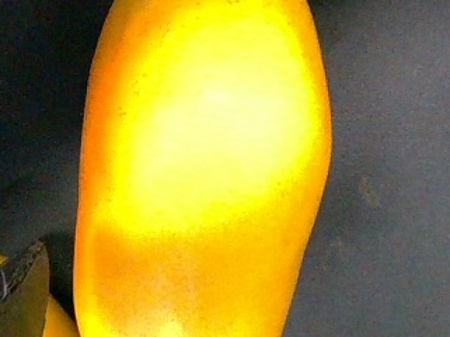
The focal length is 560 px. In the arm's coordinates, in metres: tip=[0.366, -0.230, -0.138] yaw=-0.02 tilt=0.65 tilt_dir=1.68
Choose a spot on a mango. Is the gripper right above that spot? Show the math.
Mango: at (205, 177)
Where the gripper would land: (276, 258)
Gap right in the picture ≈ -0.014 m
Gap up in the picture ≈ 0.017 m
Picture right, in the arm's axes = (cos(yaw), sin(yaw)) = (cos(-0.02), sin(-0.02)) = (1.000, -0.020)
Picture up, in the arm's axes = (-sin(yaw), cos(yaw)) = (0.020, 1.000)
Move = gap right × picture right + gap up × picture up = -0.014 × (1.000, -0.020) + 0.017 × (0.020, 1.000) = (-0.014, 0.017) m
Goal = tip + move = (0.366, -0.230) + (-0.014, 0.017) = (0.352, -0.213) m
Length of the move = √((-0.014)² + 0.017²) = 0.022 m
Lined up (within 0.02 m)? 0.022 ≥ 0.02, so no
